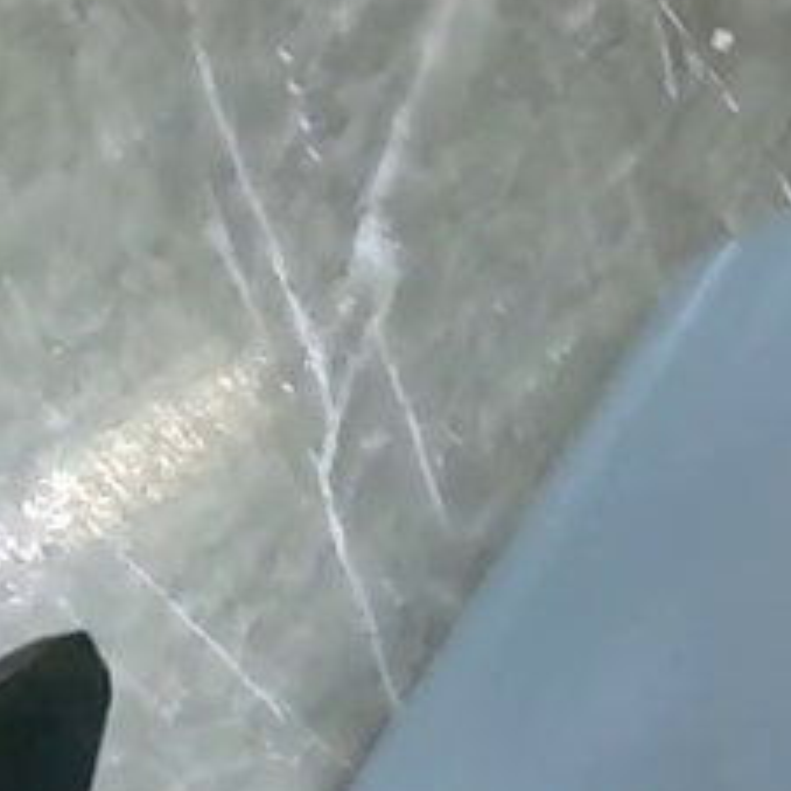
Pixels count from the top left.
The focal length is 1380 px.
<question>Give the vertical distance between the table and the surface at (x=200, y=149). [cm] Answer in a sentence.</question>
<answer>Its height is 0.0 centimeters.</answer>
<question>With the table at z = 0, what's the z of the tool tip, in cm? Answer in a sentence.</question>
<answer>The drop is 25.3 centimeters.</answer>
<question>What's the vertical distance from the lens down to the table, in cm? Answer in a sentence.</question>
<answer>The camera is at 40.1 centimeters.</answer>
